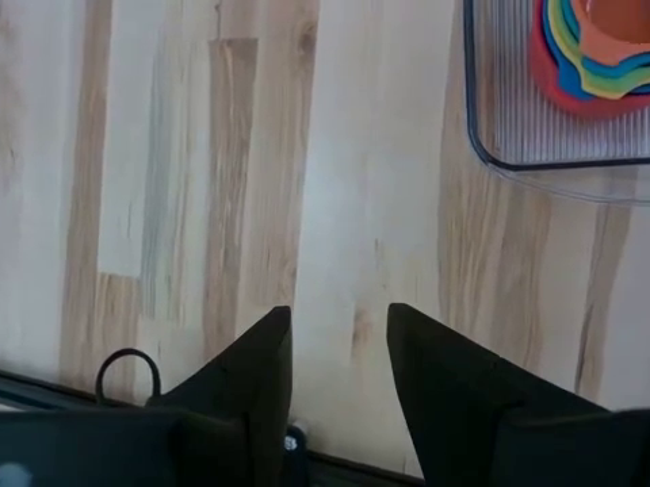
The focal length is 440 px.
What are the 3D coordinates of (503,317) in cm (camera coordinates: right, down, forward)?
(10.9, 4.5, 27.6)

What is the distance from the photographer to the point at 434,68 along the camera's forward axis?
28.1 cm

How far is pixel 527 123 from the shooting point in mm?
268

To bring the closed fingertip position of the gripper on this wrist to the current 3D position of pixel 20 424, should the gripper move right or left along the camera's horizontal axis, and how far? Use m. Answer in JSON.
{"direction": "left", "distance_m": 0.028}

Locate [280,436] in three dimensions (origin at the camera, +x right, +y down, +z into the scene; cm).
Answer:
(-0.9, 3.8, 8.5)

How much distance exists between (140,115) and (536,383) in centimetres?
34.7

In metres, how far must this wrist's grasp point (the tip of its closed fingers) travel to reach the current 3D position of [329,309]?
0.196

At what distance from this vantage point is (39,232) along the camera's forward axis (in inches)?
14.55

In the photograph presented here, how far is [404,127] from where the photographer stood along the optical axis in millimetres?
287

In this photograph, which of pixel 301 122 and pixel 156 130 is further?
pixel 156 130

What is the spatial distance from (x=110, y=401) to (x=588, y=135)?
0.396 m

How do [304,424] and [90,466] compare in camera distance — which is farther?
[304,424]

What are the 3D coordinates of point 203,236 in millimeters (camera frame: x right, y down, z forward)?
(-92, -6, 328)

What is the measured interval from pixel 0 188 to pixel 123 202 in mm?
139

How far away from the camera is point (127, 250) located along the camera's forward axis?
1.136ft

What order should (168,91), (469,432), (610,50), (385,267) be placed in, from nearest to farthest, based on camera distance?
1. (469,432)
2. (610,50)
3. (385,267)
4. (168,91)

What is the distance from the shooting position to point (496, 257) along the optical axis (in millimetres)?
276

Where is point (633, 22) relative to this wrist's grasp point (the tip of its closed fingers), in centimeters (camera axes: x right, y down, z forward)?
(12.3, -11.2, 7.9)

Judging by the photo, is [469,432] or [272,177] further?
[272,177]

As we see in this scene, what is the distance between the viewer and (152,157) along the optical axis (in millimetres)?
337

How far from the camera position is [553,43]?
0.205 m

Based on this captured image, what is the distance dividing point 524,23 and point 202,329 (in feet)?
0.972

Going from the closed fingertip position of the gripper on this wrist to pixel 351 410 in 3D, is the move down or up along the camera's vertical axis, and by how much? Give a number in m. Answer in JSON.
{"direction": "down", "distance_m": 0.095}

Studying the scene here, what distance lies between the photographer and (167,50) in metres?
0.331

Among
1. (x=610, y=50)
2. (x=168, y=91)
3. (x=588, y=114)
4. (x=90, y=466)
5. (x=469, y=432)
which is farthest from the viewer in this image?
(x=168, y=91)

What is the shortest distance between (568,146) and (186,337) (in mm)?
290

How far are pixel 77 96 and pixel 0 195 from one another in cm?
12.2
